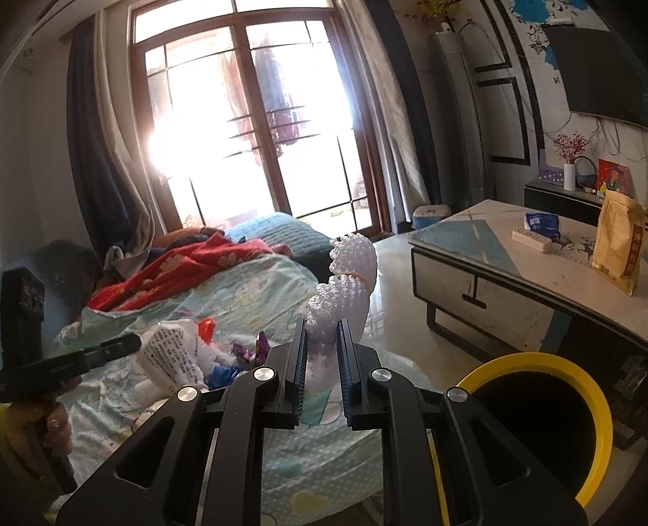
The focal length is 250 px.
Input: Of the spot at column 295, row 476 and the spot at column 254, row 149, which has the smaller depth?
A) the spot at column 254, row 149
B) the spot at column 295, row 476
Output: B) the spot at column 295, row 476
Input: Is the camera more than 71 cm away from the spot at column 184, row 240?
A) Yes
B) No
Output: A) Yes
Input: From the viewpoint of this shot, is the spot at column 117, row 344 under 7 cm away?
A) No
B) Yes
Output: A) No
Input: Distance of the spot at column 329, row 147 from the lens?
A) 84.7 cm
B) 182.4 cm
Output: B) 182.4 cm
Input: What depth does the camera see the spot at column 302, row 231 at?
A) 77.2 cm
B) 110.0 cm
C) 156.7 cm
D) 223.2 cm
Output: B) 110.0 cm
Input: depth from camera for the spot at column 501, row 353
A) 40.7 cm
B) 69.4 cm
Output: B) 69.4 cm
